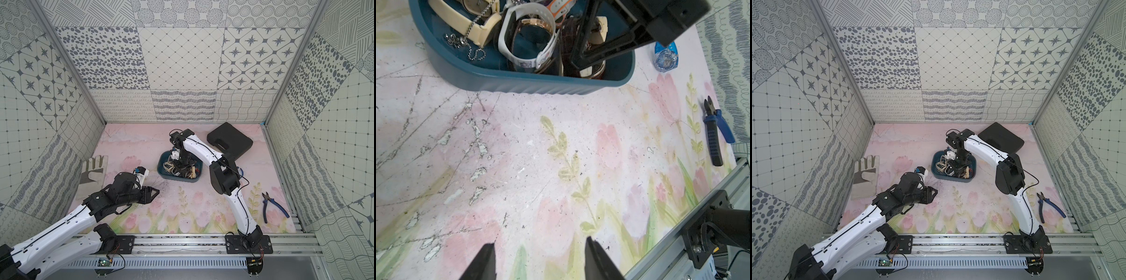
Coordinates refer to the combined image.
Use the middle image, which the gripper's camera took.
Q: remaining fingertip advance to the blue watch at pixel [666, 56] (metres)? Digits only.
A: 0.341
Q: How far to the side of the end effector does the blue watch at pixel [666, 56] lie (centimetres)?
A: right: 23.8
